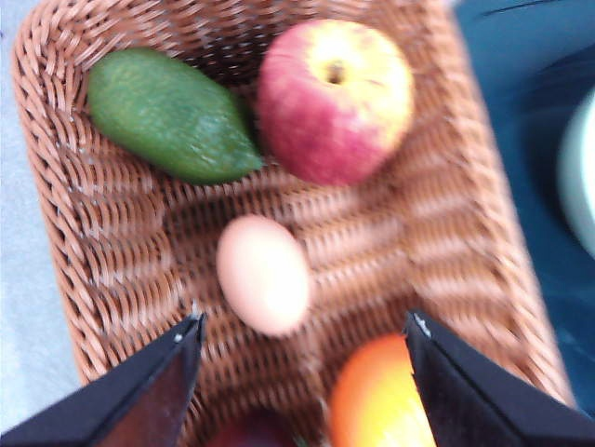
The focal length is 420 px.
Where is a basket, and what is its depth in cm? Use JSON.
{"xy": [424, 237], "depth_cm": 22.8}
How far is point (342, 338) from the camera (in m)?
0.23
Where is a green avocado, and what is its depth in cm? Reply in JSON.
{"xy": [153, 104], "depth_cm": 18.4}
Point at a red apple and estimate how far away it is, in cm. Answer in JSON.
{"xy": [336, 83], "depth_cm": 17.7}
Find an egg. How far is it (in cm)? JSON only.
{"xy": [263, 272], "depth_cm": 19.5}
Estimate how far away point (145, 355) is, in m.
0.10
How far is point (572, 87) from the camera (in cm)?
26.3
